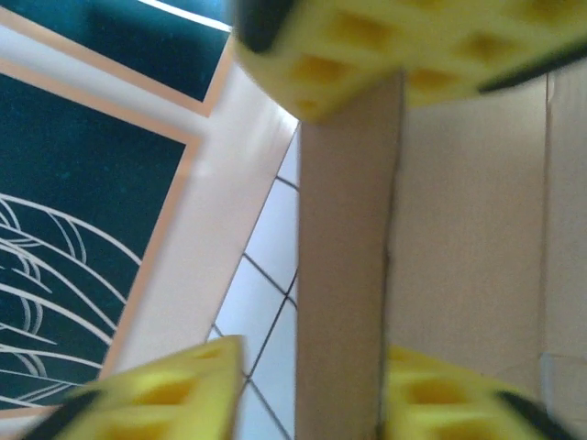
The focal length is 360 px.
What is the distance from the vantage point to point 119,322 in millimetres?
386

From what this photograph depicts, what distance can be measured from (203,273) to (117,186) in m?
0.14

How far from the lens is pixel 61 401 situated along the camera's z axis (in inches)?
2.41

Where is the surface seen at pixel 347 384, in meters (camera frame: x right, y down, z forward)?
(0.010, 0.030, 0.067)

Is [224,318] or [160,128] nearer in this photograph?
[160,128]

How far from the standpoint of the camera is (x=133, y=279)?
0.38m

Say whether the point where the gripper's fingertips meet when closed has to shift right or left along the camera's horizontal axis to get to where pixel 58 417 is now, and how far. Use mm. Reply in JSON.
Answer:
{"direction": "left", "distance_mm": 39}

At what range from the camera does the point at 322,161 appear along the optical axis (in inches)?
2.96

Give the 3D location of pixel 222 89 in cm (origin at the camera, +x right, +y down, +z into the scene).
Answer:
(-6.8, -12.9, 35.3)

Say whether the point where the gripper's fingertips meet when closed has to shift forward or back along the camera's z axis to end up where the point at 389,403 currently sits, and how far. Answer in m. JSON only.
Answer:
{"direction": "back", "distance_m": 0.027}

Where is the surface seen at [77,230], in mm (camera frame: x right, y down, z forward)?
(-196, 8, 330)

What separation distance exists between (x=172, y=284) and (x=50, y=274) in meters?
0.12

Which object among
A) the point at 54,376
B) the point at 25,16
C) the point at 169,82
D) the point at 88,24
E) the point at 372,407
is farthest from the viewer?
the point at 54,376

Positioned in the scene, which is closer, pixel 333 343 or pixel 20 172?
pixel 333 343

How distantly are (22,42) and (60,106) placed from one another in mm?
48

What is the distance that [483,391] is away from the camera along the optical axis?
6.5 centimetres

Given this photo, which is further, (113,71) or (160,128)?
(160,128)

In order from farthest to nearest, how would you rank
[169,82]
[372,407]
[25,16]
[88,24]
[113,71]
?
1. [169,82]
2. [113,71]
3. [88,24]
4. [25,16]
5. [372,407]

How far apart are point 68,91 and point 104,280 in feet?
0.58

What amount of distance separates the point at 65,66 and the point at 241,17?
0.31 m

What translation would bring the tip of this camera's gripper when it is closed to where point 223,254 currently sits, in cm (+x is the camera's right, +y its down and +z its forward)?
(-8.1, 0.3, 33.0)

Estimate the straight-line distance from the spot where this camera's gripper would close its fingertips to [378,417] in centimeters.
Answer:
3.4

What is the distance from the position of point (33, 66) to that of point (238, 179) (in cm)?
19.9

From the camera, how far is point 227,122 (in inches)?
14.49

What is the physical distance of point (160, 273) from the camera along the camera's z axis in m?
0.39

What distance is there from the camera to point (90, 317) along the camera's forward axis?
367 mm

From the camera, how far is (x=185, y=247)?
395 millimetres
